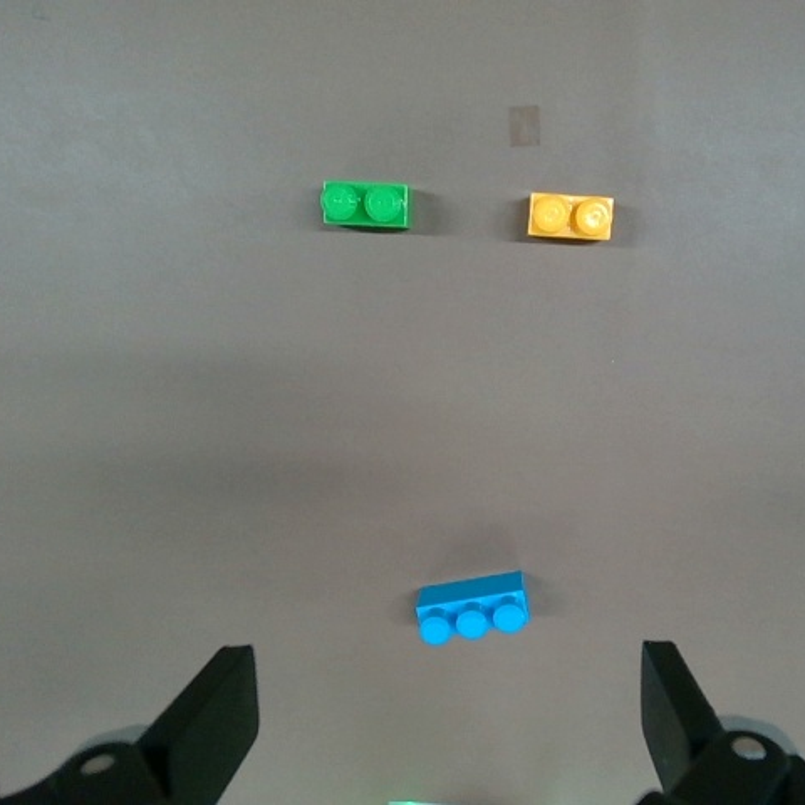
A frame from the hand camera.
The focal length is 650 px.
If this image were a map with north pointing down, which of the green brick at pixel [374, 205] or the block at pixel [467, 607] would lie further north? the block
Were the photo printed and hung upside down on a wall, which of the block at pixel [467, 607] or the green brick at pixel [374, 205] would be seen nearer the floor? the green brick
